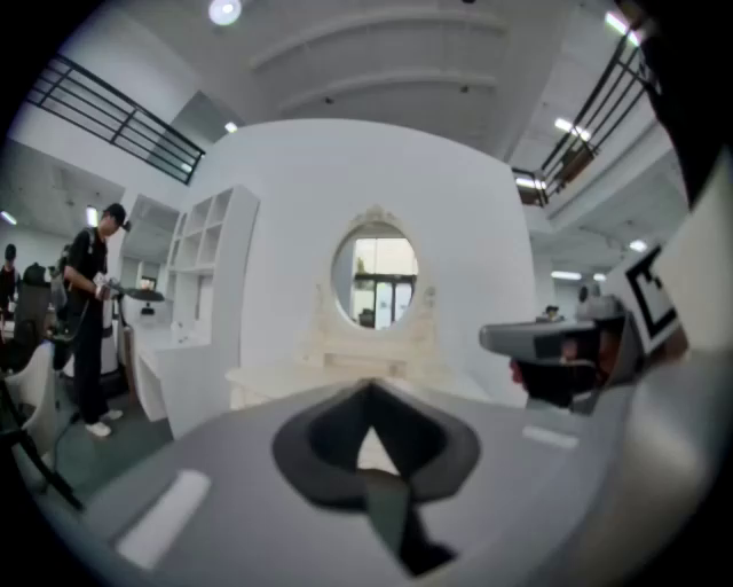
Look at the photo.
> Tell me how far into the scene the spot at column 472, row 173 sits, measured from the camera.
roughly 0.838 m
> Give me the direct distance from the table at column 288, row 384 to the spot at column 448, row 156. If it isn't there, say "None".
roughly 1.491 m
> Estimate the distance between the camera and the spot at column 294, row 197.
roughly 1.074 m
